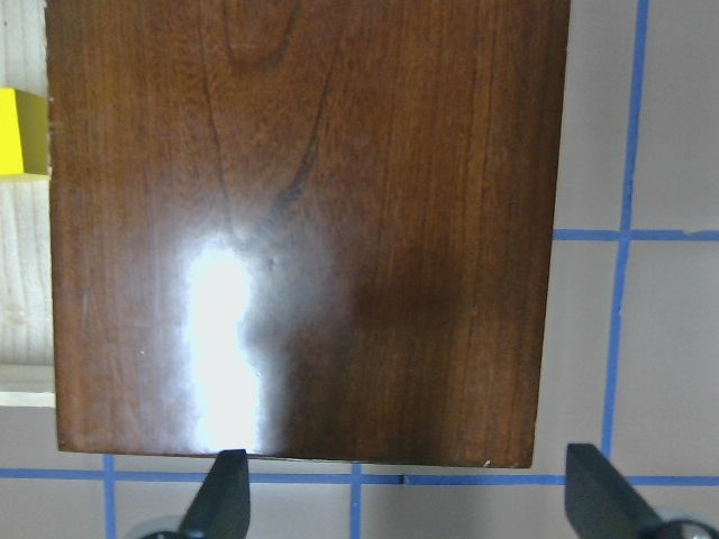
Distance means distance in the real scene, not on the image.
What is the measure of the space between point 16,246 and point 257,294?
20.7 centimetres

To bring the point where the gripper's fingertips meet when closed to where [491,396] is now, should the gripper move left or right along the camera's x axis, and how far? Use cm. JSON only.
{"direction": "right", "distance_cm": 5.6}

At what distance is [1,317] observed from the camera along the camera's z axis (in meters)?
0.36

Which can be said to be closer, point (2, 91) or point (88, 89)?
point (88, 89)

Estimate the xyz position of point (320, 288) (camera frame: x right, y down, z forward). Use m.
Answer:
(-0.022, 0.009, 0.272)

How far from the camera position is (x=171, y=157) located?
0.26 meters

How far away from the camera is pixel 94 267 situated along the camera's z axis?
27.0 centimetres

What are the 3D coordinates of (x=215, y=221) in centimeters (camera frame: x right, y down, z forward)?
(-7.6, -2.6, 26.8)

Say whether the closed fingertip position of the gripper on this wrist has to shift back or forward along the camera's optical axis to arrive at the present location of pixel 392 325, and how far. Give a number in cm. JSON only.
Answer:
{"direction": "forward", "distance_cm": 11.4}

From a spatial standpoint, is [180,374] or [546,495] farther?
[546,495]

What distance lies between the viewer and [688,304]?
0.49 meters

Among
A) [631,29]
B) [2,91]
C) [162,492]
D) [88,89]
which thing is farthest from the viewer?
[162,492]

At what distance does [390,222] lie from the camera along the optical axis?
0.27 metres

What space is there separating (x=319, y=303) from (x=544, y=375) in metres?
0.31

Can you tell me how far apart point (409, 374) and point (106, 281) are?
166 millimetres

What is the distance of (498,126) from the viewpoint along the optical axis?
26.1 cm

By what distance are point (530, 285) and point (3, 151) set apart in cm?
31.3

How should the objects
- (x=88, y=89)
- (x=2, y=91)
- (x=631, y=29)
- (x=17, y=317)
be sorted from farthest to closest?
1. (x=631, y=29)
2. (x=17, y=317)
3. (x=2, y=91)
4. (x=88, y=89)

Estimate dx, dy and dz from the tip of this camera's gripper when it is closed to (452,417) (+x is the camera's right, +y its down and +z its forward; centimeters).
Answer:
(3.6, 2.1, 12.0)

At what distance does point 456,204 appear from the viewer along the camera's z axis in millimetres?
266

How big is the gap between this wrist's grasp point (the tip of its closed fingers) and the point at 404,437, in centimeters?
12.6

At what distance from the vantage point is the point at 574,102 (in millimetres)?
466

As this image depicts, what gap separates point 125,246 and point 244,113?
92 mm

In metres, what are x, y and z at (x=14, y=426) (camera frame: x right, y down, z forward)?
(-0.337, 0.150, 0.502)

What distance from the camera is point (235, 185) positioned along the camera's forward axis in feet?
0.87

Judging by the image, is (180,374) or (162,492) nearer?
(180,374)

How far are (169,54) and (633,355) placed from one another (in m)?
0.46
